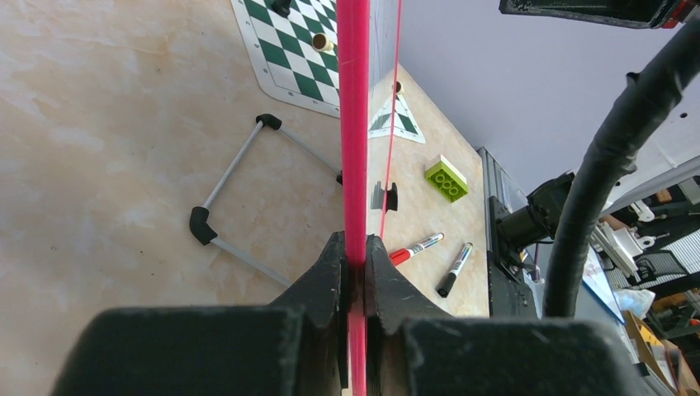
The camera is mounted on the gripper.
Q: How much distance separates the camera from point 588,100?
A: roughly 76.0 cm
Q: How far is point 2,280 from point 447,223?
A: roughly 45.5 cm
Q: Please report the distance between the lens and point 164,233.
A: roughly 21.6 cm
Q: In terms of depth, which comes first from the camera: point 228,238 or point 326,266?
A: point 326,266
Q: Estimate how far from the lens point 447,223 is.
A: roughly 51.0 cm
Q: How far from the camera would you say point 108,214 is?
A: roughly 19.9 cm
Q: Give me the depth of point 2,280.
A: roughly 15.5 cm
